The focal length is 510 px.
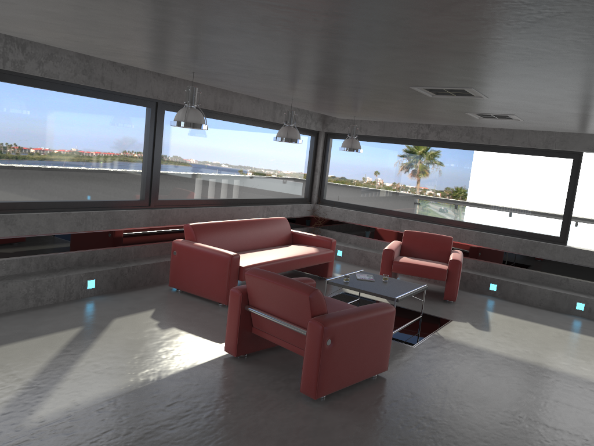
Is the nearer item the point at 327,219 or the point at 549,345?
the point at 549,345

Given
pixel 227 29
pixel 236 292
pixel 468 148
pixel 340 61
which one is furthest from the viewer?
pixel 468 148

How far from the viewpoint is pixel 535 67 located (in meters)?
3.29

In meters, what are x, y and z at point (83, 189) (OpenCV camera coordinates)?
(-2.63, -0.42, 6.34)

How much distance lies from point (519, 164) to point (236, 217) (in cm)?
482

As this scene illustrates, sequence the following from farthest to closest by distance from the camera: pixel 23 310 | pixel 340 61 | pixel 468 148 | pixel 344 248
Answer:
1. pixel 344 248
2. pixel 468 148
3. pixel 23 310
4. pixel 340 61

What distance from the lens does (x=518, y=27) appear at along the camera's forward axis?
248cm

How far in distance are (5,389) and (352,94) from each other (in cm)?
424

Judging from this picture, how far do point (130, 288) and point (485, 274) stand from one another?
18.5 ft

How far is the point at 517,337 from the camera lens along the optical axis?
250 inches

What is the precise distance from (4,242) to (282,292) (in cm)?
325

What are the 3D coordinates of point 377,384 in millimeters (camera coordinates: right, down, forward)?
(712, 1427, 4561)

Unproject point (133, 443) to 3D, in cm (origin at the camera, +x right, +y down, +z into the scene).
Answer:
(-104, 140, 327)

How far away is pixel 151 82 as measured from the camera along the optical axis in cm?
674

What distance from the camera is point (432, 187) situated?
9.47 metres

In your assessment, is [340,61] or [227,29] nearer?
[227,29]

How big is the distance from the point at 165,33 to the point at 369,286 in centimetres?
398

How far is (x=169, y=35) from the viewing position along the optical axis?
3548mm

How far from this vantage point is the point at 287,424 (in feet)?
12.2

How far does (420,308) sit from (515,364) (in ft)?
6.22

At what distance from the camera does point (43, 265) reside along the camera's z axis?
19.4 feet

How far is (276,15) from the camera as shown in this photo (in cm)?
275

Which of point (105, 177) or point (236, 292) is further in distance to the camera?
point (105, 177)
